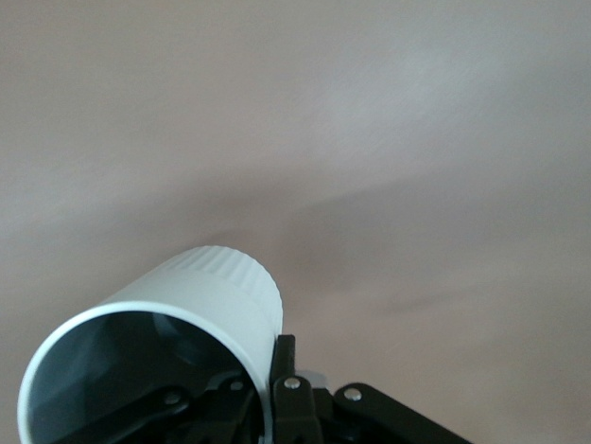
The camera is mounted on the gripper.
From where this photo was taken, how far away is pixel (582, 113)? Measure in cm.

~27.4 cm

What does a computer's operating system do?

It manages the computer's hardware and lets other programs run on it.

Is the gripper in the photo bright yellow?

No, it's black.

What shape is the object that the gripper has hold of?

It is a hollow cylinder with a round opening.

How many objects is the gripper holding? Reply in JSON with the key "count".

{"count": 1}

